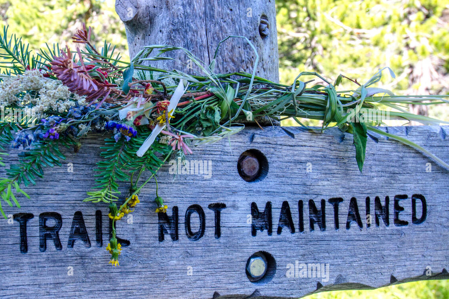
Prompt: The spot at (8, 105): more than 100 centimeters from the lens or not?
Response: No

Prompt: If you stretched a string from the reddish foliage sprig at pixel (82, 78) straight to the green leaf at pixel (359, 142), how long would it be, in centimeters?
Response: Around 38.6 centimeters, point to point.

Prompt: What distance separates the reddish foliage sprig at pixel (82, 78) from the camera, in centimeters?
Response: It's about 56.8 centimeters away.

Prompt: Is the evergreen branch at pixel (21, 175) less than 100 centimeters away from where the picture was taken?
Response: Yes

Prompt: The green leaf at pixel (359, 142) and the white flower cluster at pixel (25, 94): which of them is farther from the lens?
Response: The green leaf is further.

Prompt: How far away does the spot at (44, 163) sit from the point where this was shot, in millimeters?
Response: 610 millimeters.

